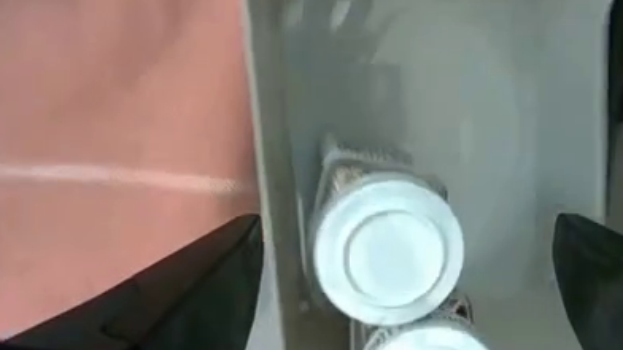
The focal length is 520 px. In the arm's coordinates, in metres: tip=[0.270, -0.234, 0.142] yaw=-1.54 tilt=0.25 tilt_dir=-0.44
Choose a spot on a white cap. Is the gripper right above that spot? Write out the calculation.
White cap: pixel (388, 242)
Where the gripper would land: (380, 191)
Offset right in the image: about 0.003 m
Offset up in the image: about -0.015 m
Image right, in the arm's axes = (cos(yaw), sin(yaw)) = (cos(-1.54), sin(-1.54)) = (0.031, -1.000)
Image up, in the arm's axes = (-sin(yaw), cos(yaw)) = (1.000, 0.031)
Move = offset right * image right + offset up * image up = 0.003 * (0.031, -1.000) + (-0.015) * (1.000, 0.031) = (-0.015, -0.003) m
Goal = tip + move = (0.270, -0.234) + (-0.015, -0.003) = (0.255, -0.237) m
Distance to move = sqrt((-0.015)^2 + (-0.003)^2) = 0.015 m
Lined up (within 0.02 m)? 0.015 < 0.02, so yes
